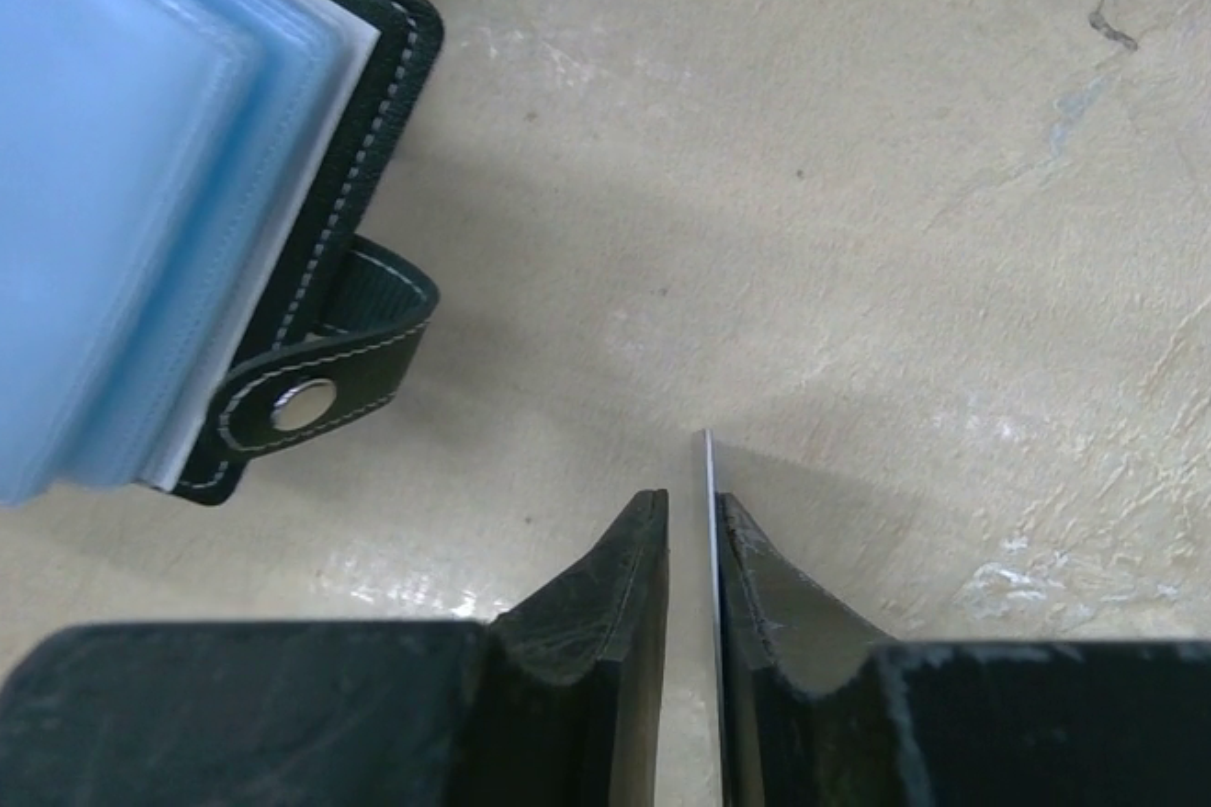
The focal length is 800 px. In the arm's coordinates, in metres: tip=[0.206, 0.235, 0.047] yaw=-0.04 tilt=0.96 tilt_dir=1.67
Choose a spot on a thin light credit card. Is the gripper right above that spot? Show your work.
Thin light credit card: at (710, 478)
Where the gripper would land: (717, 511)
Error right in the image ≈ -0.001 m
Error up in the image ≈ 0.007 m
Image right, in the arm's axes = (cos(yaw), sin(yaw)) = (cos(-0.04), sin(-0.04)) = (0.999, -0.040)
Image up, in the arm's axes = (-sin(yaw), cos(yaw)) = (0.040, 0.999)
Move = error right * image right + error up * image up = -0.001 * (0.999, -0.040) + 0.007 * (0.040, 0.999) = (-0.001, 0.007) m
Goal = tip + move = (0.206, 0.235) + (-0.001, 0.007) = (0.205, 0.242) m
Length of the move = sqrt((-0.001)^2 + 0.007^2) = 0.007 m
Lined up (within 0.02 m)? 0.007 < 0.02, so yes
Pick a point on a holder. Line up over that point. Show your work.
Holder: at (89, 166)
Where the gripper would land: (717, 511)
Error right in the image ≈ -0.070 m
Error up in the image ≈ 0.047 m
Image right, in the arm's axes = (cos(yaw), sin(yaw)) = (cos(-0.04), sin(-0.04)) = (0.999, -0.040)
Image up, in the arm's axes = (-sin(yaw), cos(yaw)) = (0.040, 0.999)
Move = error right * image right + error up * image up = -0.070 * (0.999, -0.040) + 0.047 * (0.040, 0.999) = (-0.068, 0.050) m
Goal = tip + move = (0.206, 0.235) + (-0.068, 0.050) = (0.138, 0.285) m
Length of the move = sqrt((-0.068)^2 + 0.050^2) = 0.084 m
Already lined up (within 0.02 m)? 0.084 >= 0.02, so no
